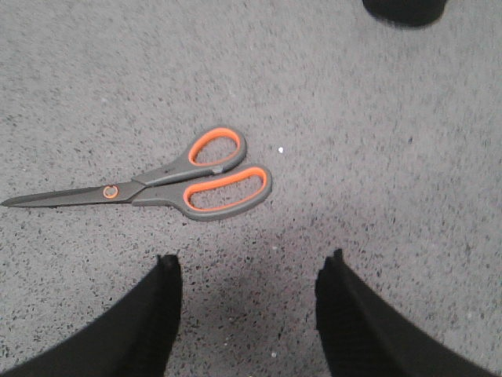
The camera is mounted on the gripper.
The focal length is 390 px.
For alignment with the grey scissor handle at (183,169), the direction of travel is left.
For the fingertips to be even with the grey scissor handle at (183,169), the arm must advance 18.3 cm.
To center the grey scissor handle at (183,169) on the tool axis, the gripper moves 4.9 cm to the left and 3.0 cm down.
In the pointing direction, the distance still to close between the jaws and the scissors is 17.7 cm.
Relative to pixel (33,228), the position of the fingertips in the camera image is lower.
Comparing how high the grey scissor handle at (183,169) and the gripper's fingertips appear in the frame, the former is higher.
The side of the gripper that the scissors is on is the left.
